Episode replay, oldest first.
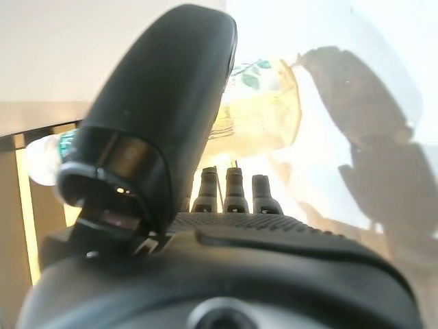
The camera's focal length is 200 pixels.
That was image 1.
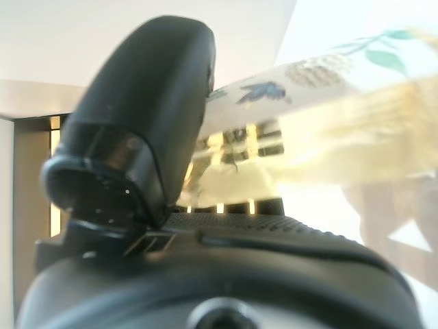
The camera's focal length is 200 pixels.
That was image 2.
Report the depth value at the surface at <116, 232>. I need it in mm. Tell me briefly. I'd say 52 millimeters.
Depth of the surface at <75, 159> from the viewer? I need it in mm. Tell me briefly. Maybe 43 millimeters.
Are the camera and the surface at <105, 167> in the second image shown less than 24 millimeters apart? No.
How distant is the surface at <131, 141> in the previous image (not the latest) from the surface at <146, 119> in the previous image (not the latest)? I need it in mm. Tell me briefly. Roughly 7 millimeters.
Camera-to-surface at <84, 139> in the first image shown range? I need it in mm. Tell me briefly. Depth: 53 millimeters.
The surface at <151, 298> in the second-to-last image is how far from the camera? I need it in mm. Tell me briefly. Approximately 45 millimeters.
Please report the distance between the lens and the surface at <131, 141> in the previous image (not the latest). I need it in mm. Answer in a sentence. The camera is 52 millimeters from the surface at <131, 141> in the previous image (not the latest).
